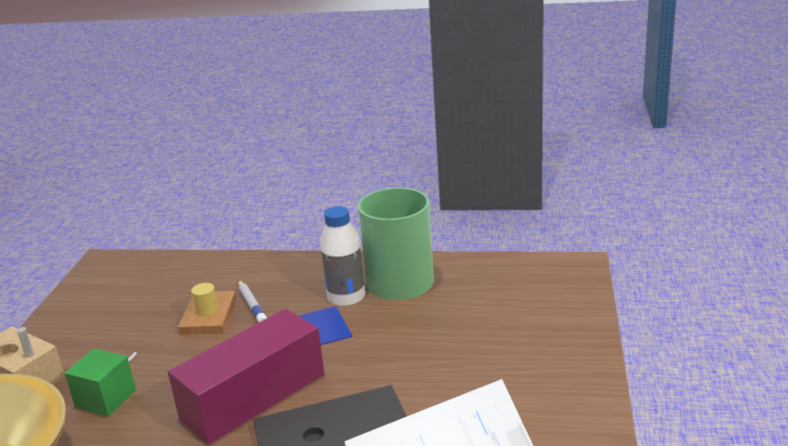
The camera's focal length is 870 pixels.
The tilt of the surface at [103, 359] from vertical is 90 deg.
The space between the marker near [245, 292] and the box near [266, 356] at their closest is 75 mm.
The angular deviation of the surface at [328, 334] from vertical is 90 deg.
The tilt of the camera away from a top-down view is 62 deg.
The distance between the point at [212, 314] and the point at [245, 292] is 59 mm.
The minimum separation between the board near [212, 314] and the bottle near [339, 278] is 116 mm.
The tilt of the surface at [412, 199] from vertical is 0 deg.
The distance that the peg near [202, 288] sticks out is 31 mm.
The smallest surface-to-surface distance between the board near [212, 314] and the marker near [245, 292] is 7 mm.
